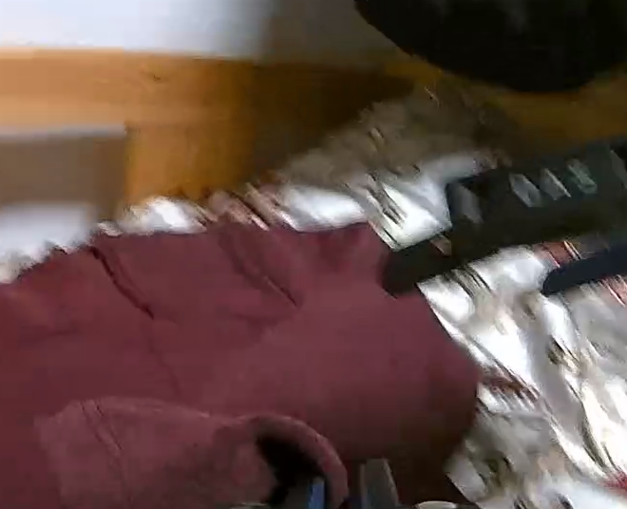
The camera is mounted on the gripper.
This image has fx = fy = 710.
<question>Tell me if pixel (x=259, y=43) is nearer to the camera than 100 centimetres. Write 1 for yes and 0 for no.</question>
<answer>1</answer>
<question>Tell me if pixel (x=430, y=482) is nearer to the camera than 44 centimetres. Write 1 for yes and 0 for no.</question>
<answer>1</answer>
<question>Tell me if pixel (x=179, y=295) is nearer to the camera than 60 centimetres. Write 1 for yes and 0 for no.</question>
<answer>1</answer>
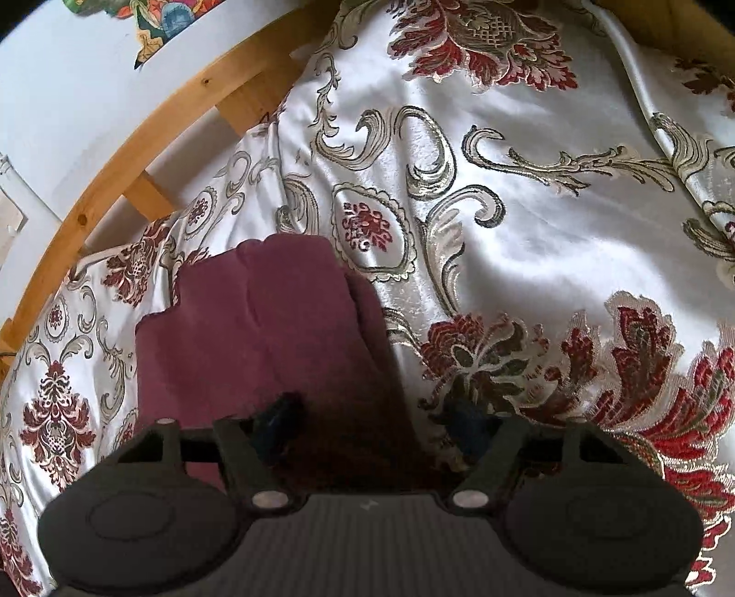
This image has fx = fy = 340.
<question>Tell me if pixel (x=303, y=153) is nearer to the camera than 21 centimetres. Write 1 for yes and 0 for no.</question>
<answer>0</answer>
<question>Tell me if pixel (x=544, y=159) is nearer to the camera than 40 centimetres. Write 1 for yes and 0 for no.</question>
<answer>1</answer>
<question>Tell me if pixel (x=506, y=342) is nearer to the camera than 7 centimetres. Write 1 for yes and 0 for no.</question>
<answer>0</answer>
